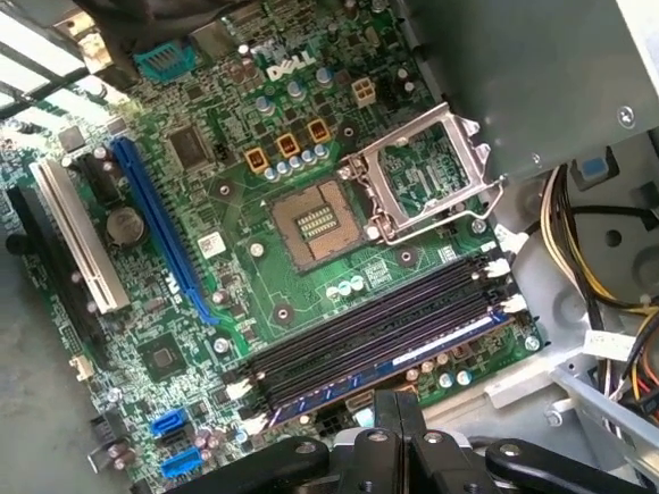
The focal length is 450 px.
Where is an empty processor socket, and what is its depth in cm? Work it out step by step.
Position in the image: (320, 222)
Edges: (301, 190), (332, 259)
Apparent span = √((332 - 301)² + (259 - 190)²) = 76 px
True span ≈ 4.1 cm
Depth = focal length · true span / apparent span = 450 · 4.1 / 76 = 24.3 cm
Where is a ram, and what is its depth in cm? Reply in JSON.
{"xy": [392, 361], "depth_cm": 22.5}
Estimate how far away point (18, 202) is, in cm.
23.5
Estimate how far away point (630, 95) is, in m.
0.113
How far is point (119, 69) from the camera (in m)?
0.225
